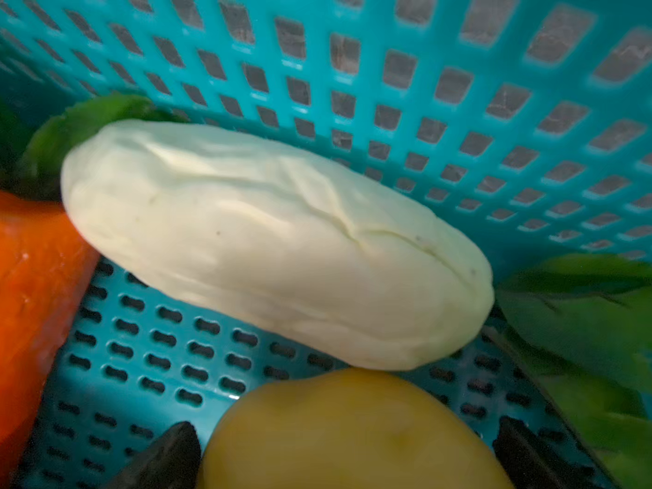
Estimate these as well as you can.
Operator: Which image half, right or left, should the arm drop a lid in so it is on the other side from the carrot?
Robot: right
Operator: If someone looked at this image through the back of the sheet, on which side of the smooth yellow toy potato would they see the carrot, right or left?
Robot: right
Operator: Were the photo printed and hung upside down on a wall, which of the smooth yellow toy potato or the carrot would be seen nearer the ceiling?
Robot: the smooth yellow toy potato
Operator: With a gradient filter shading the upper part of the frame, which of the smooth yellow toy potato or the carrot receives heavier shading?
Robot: the carrot
